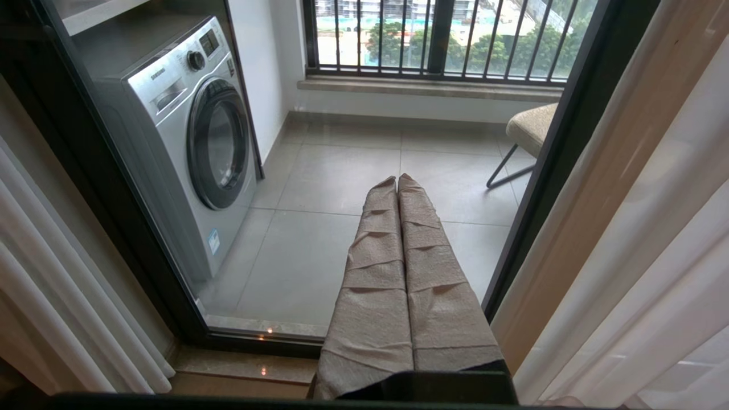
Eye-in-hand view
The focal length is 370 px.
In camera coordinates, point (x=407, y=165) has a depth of 171.5cm.
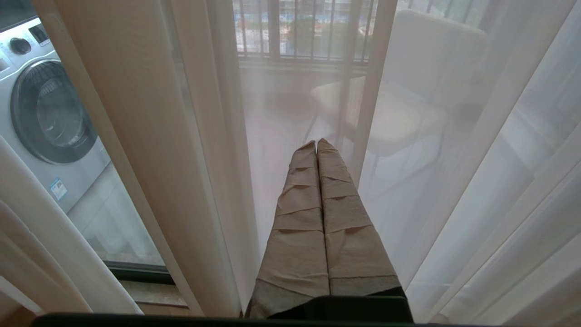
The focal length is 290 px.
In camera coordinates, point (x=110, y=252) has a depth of 119.7cm.
